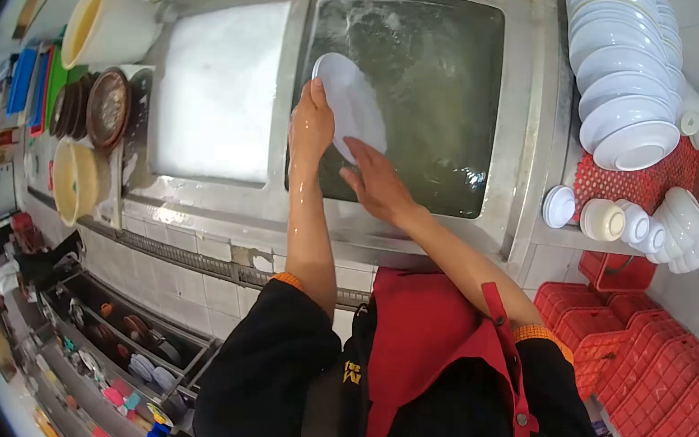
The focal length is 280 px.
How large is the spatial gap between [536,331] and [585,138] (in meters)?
0.392

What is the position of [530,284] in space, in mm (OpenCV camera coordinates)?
(1096, 417, 1411)

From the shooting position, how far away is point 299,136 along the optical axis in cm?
36.7

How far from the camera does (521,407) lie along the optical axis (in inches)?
6.97

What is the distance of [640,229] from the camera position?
0.340m

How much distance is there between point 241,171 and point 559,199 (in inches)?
28.18

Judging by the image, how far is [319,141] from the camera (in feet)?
1.176

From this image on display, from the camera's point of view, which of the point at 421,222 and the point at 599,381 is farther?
the point at 599,381

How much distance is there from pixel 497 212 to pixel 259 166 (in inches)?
21.02

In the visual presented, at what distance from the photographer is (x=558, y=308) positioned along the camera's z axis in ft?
3.653

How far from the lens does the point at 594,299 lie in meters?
1.069

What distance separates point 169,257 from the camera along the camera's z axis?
184.8cm

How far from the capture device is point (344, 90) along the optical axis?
0.502 metres

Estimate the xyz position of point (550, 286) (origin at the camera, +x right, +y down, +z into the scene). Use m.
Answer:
(1.182, 0.422, 1.307)

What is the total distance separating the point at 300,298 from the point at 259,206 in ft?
1.018

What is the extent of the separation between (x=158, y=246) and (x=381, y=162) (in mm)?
2167

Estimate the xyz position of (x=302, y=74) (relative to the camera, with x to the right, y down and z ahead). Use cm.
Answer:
(-10.7, -30.0, 52.4)

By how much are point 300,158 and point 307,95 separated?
97 mm

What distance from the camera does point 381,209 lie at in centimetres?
43.1
